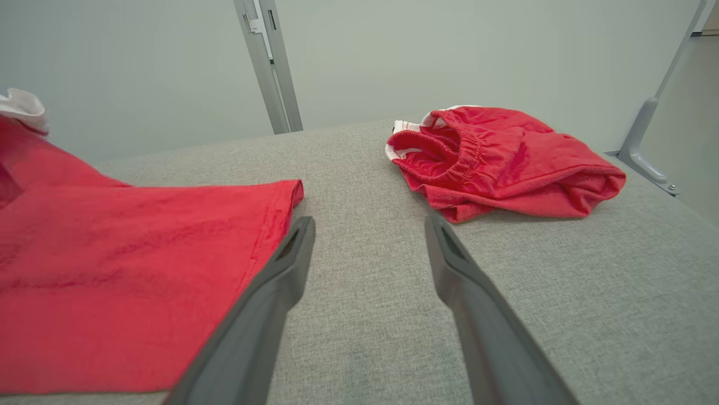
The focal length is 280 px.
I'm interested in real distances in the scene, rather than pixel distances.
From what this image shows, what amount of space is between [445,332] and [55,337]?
0.24 meters

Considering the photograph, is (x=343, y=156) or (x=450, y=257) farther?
(x=343, y=156)

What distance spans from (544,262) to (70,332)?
0.31 metres

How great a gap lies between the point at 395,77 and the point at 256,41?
318 mm

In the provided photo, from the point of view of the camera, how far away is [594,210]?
0.747 ft

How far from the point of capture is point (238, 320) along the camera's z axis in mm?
64

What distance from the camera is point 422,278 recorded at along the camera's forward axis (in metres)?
0.19

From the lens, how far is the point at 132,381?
141 mm

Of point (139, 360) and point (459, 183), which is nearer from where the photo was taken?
point (139, 360)

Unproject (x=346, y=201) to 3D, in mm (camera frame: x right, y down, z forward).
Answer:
(-11, 0, 253)

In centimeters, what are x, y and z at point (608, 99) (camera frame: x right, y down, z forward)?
(70.4, -28.8, 75.3)

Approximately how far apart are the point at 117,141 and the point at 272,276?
0.83 m

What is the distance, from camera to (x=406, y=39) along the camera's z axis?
612mm

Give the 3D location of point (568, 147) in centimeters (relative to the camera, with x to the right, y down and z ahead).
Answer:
(16.8, -4.3, 21.8)

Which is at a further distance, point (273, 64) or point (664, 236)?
point (273, 64)

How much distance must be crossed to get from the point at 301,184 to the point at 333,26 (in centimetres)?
48.1

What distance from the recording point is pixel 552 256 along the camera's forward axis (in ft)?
0.64

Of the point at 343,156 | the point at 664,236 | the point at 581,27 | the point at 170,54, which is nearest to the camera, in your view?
the point at 664,236

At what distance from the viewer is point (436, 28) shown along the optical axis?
60.5 centimetres

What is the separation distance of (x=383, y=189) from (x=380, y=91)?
486 millimetres

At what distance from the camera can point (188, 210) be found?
8.76 inches

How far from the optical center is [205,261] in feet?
0.63

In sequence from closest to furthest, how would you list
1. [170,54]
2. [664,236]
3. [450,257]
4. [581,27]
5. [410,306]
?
[450,257] < [410,306] < [664,236] < [170,54] < [581,27]
